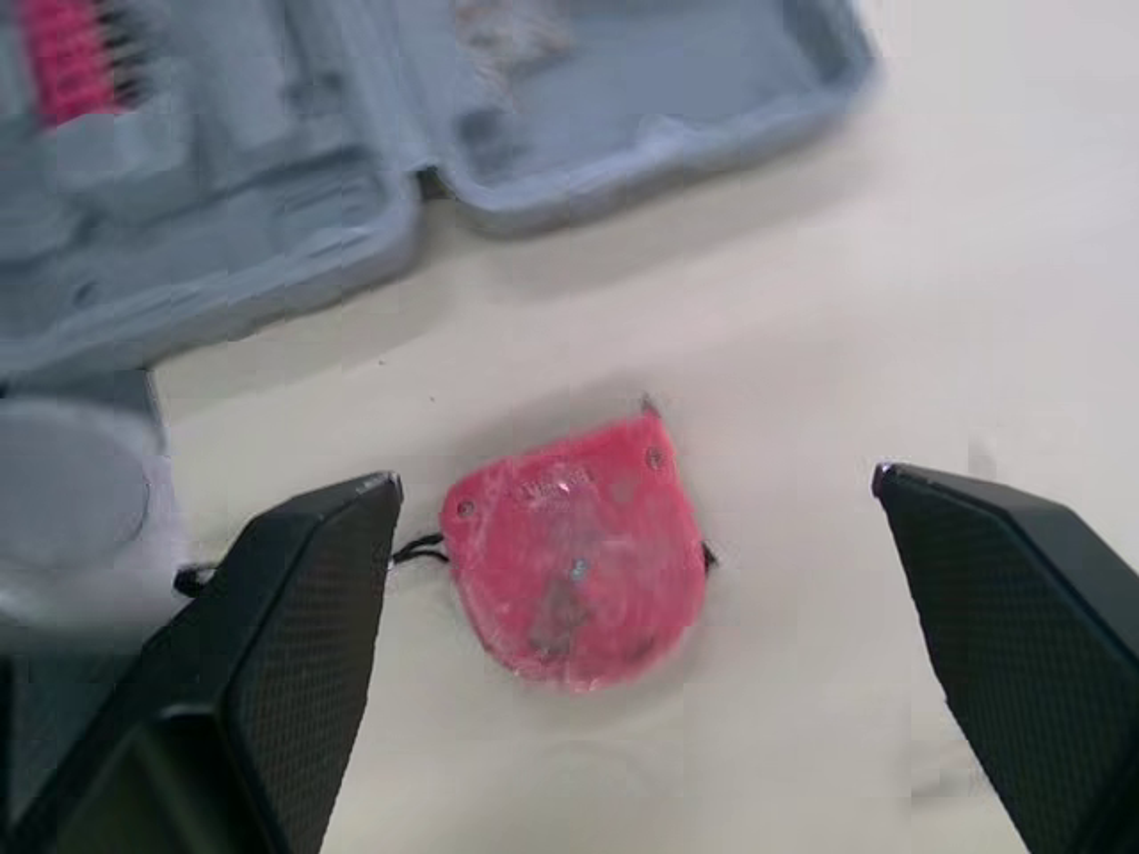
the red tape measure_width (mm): 56
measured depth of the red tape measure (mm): 155
